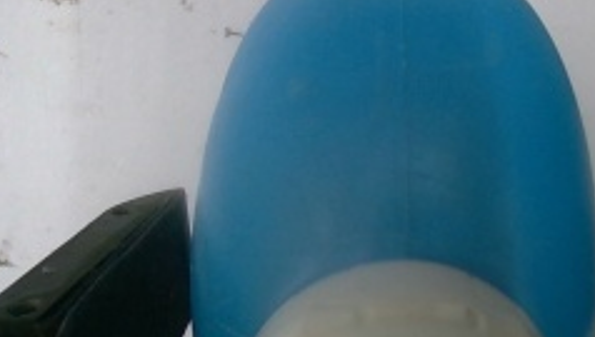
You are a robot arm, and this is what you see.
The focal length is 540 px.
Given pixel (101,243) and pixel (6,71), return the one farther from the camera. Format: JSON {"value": "pixel (6,71)"}
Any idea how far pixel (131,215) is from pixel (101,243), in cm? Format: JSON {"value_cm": 1.0}
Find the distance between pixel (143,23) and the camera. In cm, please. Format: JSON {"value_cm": 22.5}
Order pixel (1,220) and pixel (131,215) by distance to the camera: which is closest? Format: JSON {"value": "pixel (131,215)"}
